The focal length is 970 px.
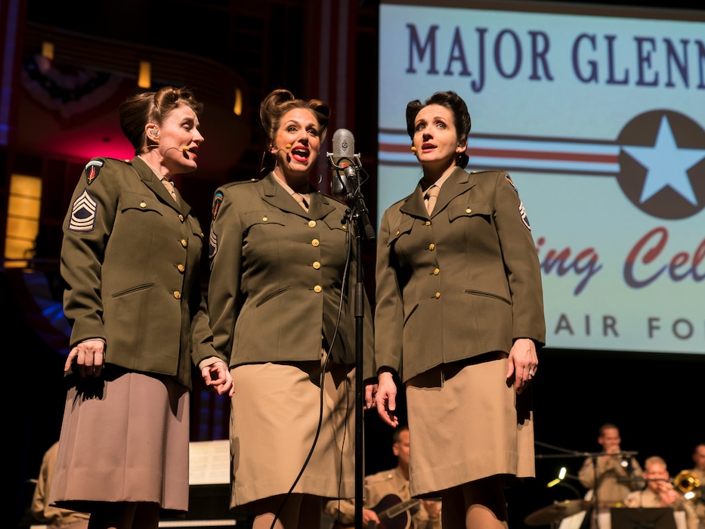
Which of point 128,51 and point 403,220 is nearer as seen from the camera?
point 403,220

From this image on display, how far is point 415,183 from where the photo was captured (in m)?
6.41

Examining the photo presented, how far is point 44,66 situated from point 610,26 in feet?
13.9

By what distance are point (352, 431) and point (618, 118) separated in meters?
4.37

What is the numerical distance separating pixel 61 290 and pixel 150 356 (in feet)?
18.5

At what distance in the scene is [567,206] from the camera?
6.43 metres

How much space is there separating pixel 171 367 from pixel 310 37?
5161mm

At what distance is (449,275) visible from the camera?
2.72 metres

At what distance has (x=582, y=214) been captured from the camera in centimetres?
643

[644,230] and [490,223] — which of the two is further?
[644,230]

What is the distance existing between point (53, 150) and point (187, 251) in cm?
565

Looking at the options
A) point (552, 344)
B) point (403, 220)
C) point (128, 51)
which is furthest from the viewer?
point (128, 51)

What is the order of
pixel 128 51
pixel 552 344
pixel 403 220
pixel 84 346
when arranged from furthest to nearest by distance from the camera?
pixel 128 51
pixel 552 344
pixel 403 220
pixel 84 346

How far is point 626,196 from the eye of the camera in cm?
647

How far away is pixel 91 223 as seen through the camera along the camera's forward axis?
2.64 m

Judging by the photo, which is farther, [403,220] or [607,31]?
[607,31]

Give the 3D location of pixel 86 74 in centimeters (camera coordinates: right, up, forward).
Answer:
(-211, 150, 765)

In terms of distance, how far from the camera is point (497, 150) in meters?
6.46

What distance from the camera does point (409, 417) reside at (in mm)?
2758

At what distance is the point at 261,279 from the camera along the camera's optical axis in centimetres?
287

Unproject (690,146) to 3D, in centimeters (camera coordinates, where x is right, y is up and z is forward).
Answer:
(229, 80, 655)

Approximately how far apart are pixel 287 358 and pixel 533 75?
4.33m

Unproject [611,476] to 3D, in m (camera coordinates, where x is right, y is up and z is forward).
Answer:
(1.92, -1.57, 7.17)
